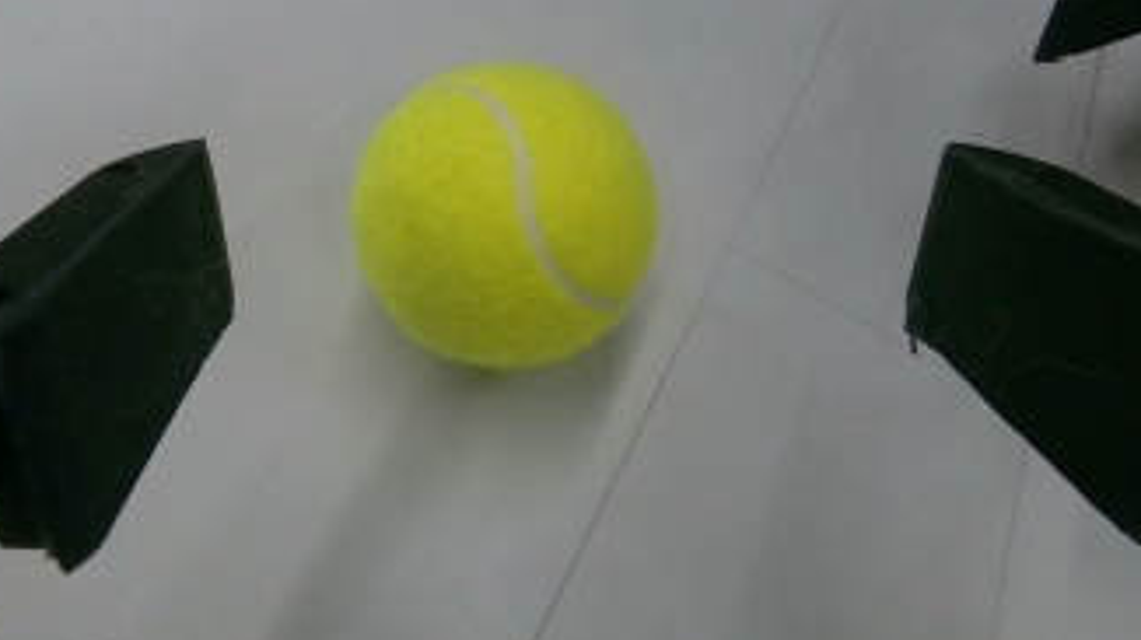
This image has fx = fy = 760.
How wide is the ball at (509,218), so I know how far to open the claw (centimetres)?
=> 6.1 cm.
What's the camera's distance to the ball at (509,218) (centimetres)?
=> 13.9 cm.
